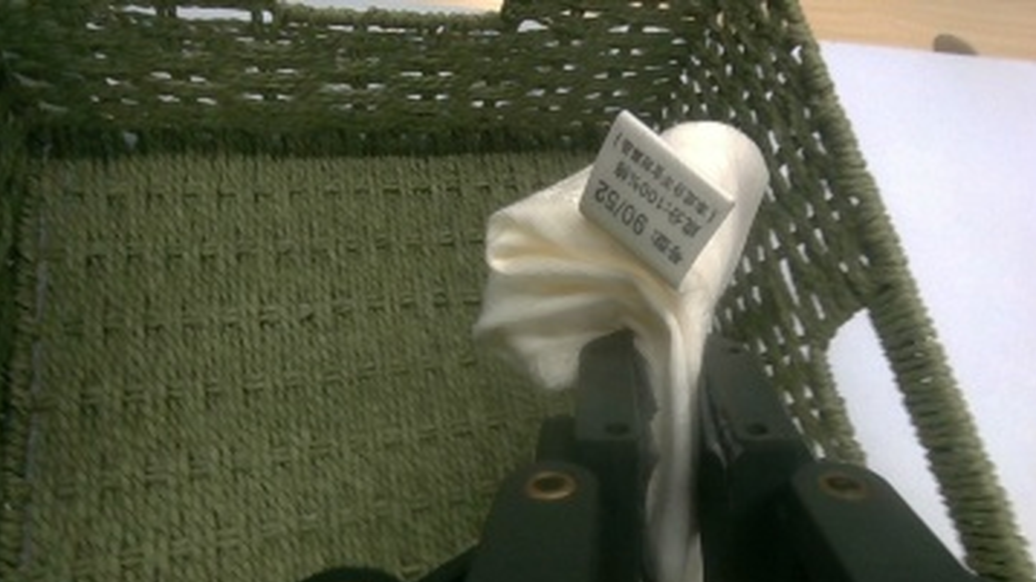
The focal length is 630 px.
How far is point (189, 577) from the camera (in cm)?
19.5
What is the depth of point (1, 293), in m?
0.20
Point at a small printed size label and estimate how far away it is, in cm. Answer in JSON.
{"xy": [655, 207], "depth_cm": 9.2}
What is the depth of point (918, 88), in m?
0.42
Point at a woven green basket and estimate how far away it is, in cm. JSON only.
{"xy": [256, 421], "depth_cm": 21.7}
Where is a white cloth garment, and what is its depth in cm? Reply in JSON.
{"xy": [574, 291], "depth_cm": 10.5}
